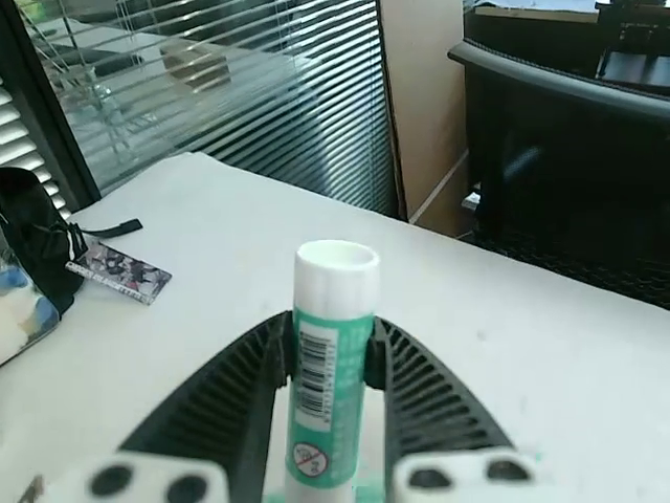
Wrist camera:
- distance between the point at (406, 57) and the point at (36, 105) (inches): 34.8
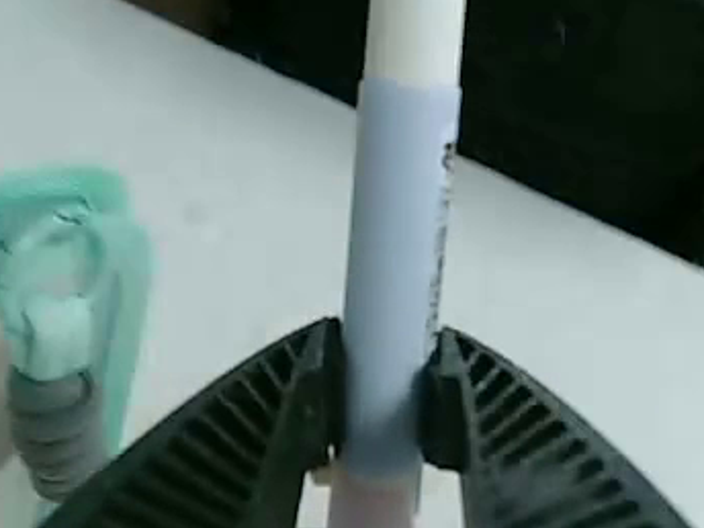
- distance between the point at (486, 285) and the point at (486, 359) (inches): 14.4
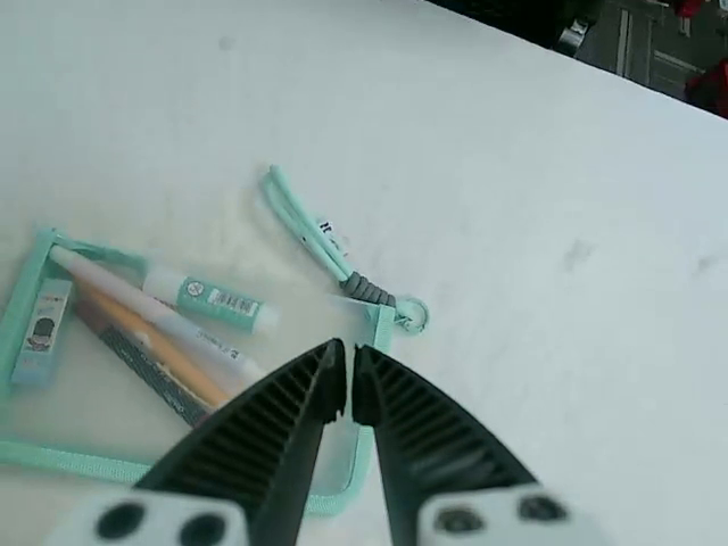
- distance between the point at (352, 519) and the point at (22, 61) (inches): 15.4
